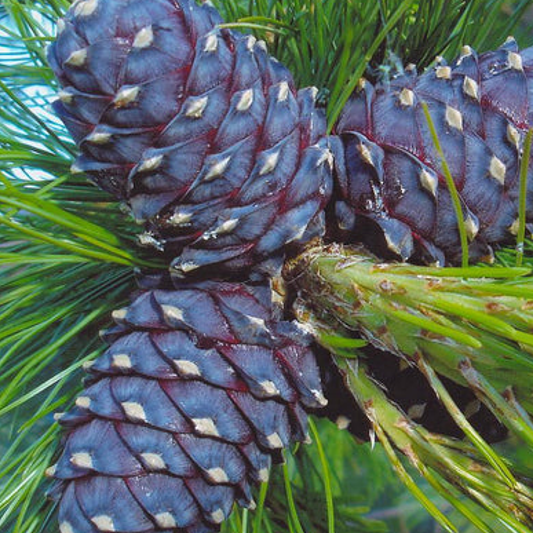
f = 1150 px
Please work out how wide the pine cone at [192, 126] is.
(A) 21 centimetres (B) 4 centimetres (C) 7 centimetres (D) 12 centimetres
(B) 4 centimetres
real length of the pine cone at [192, 126]?
(A) 7 centimetres (B) 4 centimetres (C) 2 centimetres
(A) 7 centimetres
